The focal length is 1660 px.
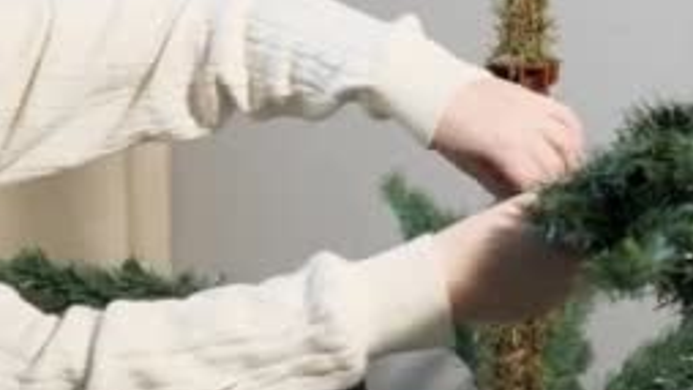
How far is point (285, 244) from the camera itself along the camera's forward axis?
1.83m

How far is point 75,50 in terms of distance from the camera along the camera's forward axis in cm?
102

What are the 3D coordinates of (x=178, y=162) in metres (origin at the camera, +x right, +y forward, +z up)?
(-0.20, 1.93, 0.04)

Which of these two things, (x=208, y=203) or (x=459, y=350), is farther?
(x=208, y=203)

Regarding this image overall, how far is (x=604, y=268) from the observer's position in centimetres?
57

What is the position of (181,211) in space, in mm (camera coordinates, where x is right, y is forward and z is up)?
(-194, 1940, -19)

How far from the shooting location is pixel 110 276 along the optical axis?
3.31 ft

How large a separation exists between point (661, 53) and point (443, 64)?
0.59 meters

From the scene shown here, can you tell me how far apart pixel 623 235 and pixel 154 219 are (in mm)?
1303

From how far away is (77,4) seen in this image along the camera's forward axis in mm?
1029

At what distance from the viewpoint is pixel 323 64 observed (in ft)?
3.09

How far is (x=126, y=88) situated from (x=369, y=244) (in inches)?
29.6

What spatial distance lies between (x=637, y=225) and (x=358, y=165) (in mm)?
1146

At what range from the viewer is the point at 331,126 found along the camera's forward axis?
1.74 m

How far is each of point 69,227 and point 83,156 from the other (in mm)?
766

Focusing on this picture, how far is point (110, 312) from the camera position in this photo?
29.4 inches

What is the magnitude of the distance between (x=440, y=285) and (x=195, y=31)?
1.09 feet

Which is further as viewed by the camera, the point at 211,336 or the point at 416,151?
the point at 416,151

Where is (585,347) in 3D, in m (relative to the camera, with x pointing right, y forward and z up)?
(0.15, 1.08, -0.10)

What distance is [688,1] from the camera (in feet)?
4.67

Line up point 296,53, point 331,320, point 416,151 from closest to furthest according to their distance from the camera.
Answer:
1. point 331,320
2. point 296,53
3. point 416,151

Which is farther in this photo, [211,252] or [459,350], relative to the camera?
[211,252]

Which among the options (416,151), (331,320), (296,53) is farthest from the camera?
(416,151)
